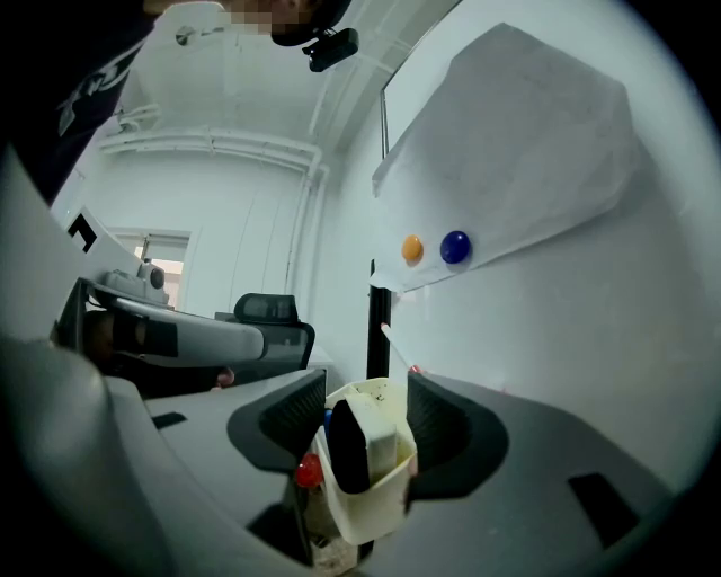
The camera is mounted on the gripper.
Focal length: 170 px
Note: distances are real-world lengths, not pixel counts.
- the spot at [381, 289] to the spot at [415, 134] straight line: 0.21 m
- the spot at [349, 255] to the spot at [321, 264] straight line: 0.60 m
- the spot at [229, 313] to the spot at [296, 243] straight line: 0.98 m
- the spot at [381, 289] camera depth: 0.24 m
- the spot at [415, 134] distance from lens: 0.17 m
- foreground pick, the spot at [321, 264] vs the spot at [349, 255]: The spot at [349, 255]
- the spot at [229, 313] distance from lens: 1.31 m
